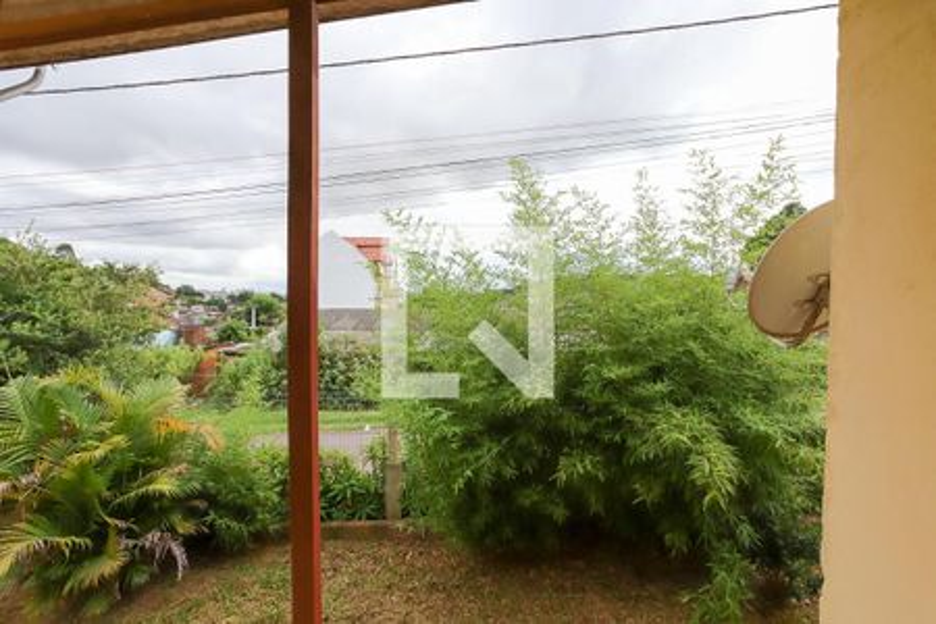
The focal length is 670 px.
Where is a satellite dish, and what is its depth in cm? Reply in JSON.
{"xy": [795, 279], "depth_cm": 286.6}
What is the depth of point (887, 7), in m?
2.215
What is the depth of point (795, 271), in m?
2.857
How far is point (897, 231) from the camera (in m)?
2.174
